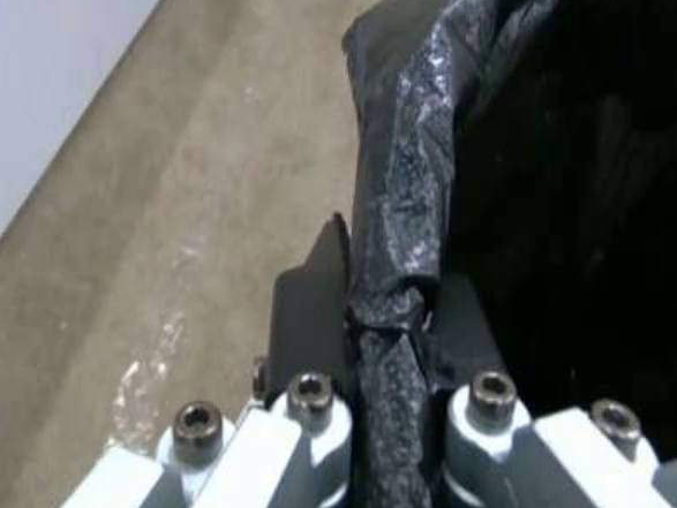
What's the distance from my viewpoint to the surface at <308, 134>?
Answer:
908 mm
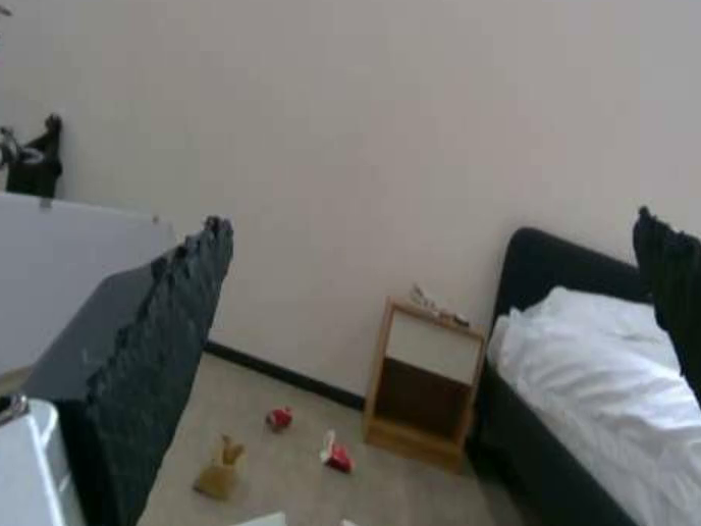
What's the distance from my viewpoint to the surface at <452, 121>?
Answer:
2309 mm
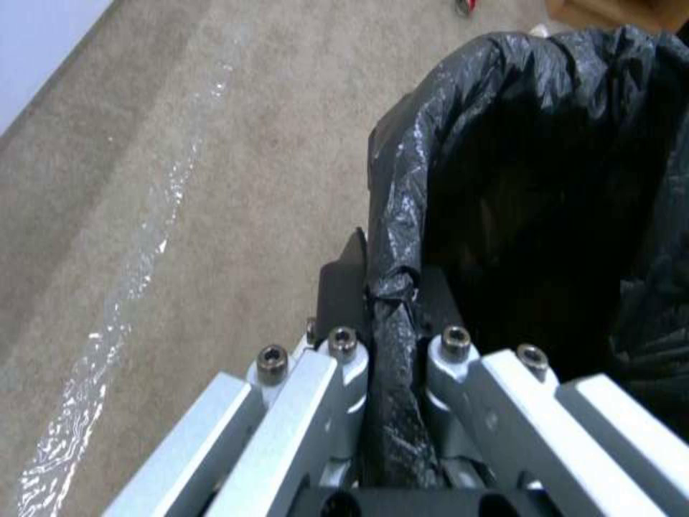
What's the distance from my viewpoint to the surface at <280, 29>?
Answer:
787 mm
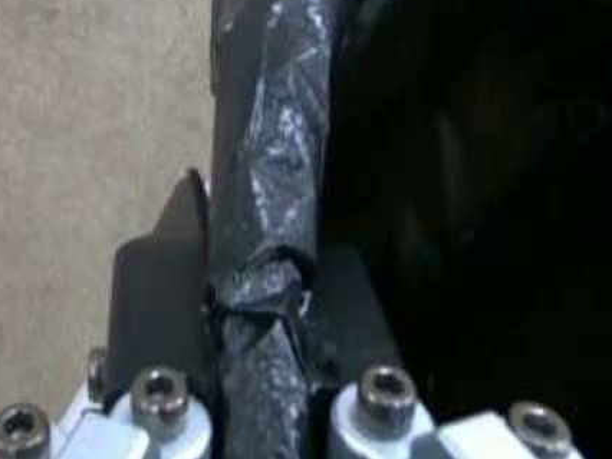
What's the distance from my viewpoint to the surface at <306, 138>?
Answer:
122 mm
